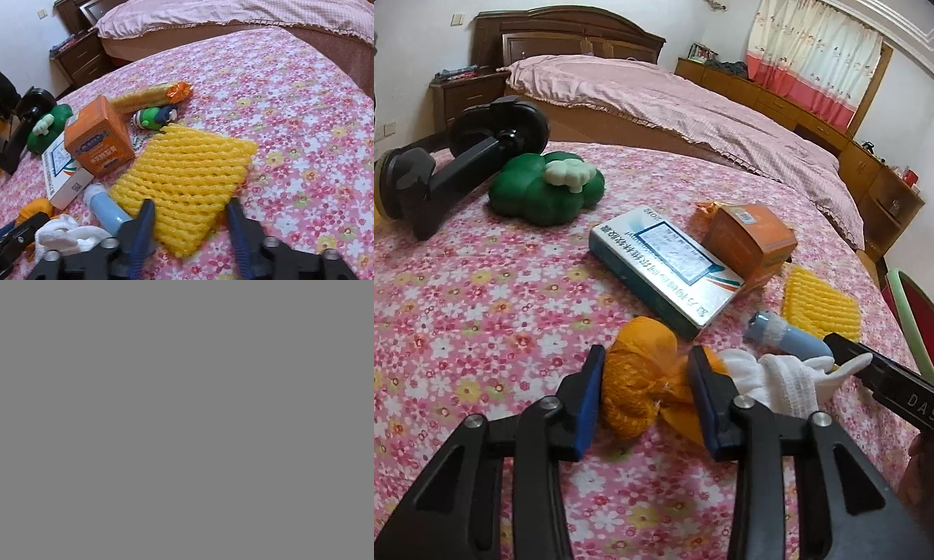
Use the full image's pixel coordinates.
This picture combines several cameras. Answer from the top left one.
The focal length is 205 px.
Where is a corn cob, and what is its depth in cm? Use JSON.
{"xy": [144, 96], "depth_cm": 18.7}
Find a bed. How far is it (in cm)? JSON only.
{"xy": [247, 5], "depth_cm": 66.3}
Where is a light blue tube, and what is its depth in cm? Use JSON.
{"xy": [107, 206], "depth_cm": 12.2}
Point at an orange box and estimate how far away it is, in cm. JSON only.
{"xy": [98, 136], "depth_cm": 14.5}
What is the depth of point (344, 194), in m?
0.10
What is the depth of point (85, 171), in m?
0.16
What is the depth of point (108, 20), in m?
1.36
